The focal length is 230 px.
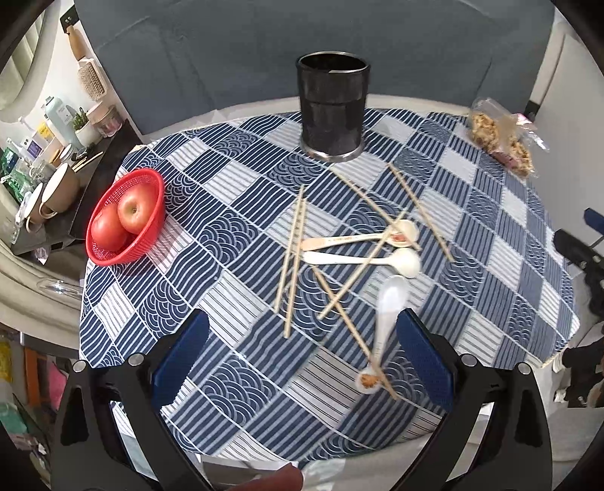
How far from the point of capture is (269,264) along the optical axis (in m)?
0.293

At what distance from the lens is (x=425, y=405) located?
7.85 inches

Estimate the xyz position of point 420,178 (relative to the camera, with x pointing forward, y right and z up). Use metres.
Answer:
(0.343, 0.200, 0.113)

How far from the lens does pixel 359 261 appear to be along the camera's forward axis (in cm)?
28.4

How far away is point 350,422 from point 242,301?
0.195m

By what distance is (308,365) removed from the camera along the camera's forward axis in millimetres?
236

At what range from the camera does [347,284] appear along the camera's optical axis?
26.8 centimetres

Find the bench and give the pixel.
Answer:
(528, 241)

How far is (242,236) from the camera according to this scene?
0.314m

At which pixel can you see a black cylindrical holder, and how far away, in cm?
[332,110], 27.9 cm

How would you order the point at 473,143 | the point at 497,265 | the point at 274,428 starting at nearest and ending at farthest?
the point at 274,428, the point at 497,265, the point at 473,143

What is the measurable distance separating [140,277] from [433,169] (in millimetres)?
523

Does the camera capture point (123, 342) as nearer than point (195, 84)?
Yes

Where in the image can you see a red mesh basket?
[113,256]

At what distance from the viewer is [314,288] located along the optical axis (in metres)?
0.276

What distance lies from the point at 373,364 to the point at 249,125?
1.536 feet

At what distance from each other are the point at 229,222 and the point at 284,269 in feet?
0.369

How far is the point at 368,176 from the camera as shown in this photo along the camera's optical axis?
34.7 cm

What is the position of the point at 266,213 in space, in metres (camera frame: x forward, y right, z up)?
(0.327, -0.050, 0.046)

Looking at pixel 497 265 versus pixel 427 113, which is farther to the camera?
pixel 427 113
